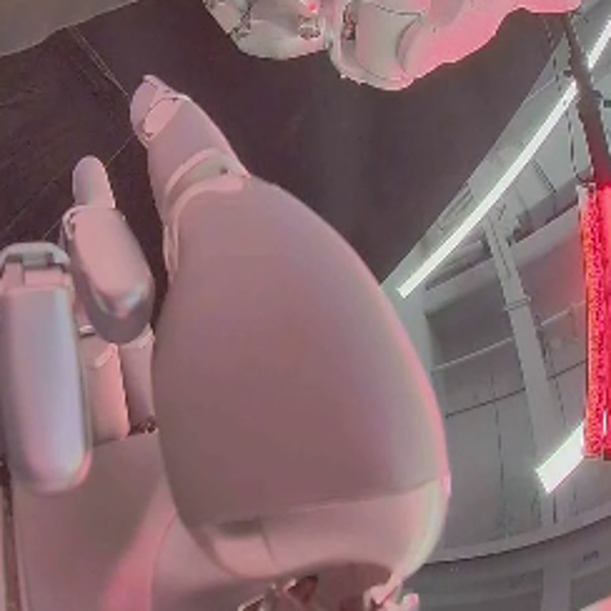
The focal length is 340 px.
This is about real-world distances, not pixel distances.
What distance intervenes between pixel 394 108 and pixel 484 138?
447 millimetres

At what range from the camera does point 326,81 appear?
0.98 metres

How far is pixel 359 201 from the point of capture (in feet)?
3.88

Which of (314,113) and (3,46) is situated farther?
(314,113)

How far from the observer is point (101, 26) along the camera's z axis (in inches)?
26.81

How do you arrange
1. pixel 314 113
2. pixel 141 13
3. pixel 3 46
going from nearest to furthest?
pixel 3 46, pixel 141 13, pixel 314 113

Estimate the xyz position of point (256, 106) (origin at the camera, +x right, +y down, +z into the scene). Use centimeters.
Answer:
(-13.0, -48.9, 95.9)

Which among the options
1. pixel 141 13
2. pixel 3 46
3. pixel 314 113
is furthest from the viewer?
pixel 314 113

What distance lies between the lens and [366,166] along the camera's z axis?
113.7 cm

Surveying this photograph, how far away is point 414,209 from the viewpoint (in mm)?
1258

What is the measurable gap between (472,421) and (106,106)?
3.09m

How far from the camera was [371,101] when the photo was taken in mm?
1047

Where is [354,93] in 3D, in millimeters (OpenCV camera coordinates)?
(186, -531, 1022)

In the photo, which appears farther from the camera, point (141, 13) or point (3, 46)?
point (141, 13)

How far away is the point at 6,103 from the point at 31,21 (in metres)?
0.51

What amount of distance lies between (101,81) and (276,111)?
1.773 ft

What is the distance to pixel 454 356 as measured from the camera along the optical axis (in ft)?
9.24

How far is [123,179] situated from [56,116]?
0.748 ft

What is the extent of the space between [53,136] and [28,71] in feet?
0.50

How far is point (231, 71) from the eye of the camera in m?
0.89

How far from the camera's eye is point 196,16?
0.78 metres

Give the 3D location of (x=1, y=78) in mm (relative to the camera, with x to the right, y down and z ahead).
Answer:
(-654, -399, 453)
